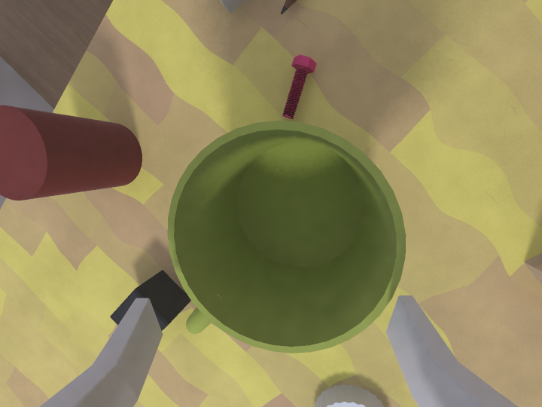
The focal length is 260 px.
### Is the cylinder at 62,154 farther from the camera than the mug at 285,237, or is it the other way around?
mug

### Is the bolt at 298,83 farther from the camera than the cube at 160,298, or is it the other way around?
cube

### Is the surface at 443,175 farther from the camera than the surface at 167,148, or is it the other way around?
surface at 167,148

### Is the surface at 4,160 farther from the camera than the surface at 128,67, or is it the other way around?
surface at 128,67

